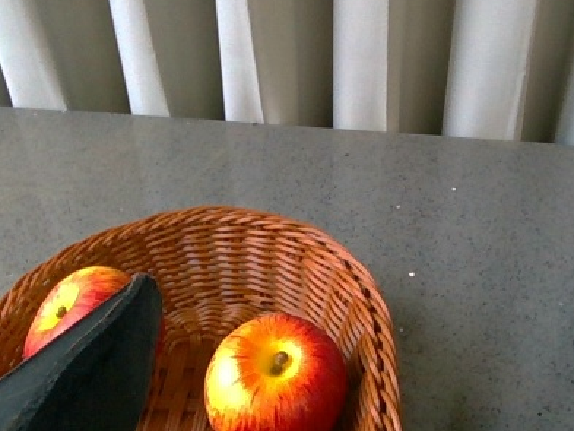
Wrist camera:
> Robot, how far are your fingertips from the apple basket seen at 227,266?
13.0 in.
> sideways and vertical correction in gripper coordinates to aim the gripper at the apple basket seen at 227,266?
Left by 3.4 in; down by 7.8 in.
